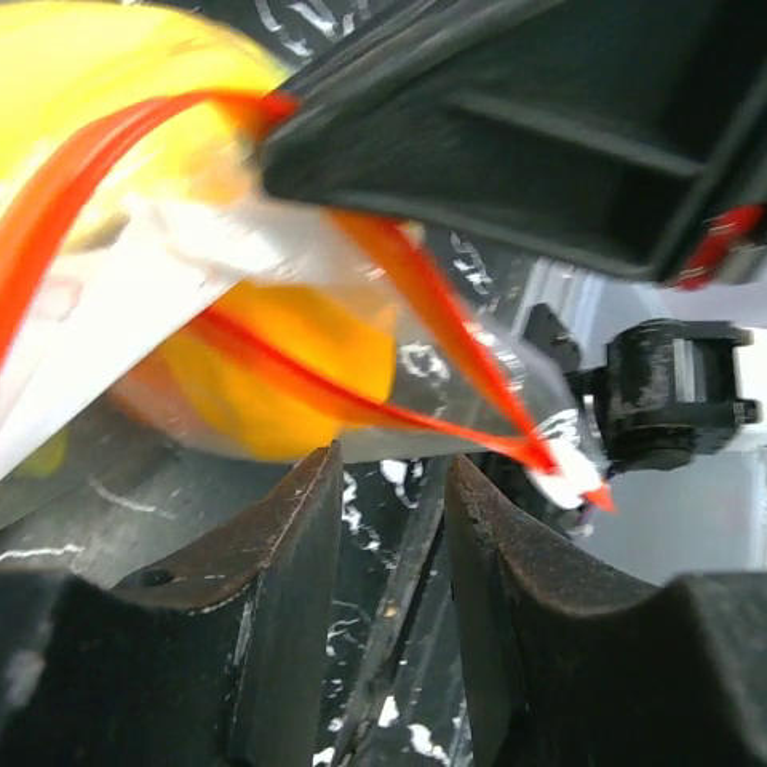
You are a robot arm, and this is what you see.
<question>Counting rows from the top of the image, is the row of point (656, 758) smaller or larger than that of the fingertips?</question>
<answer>larger</answer>
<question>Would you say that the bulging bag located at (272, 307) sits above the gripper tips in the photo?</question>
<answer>yes</answer>
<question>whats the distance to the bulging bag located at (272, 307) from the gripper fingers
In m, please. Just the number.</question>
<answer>0.052</answer>
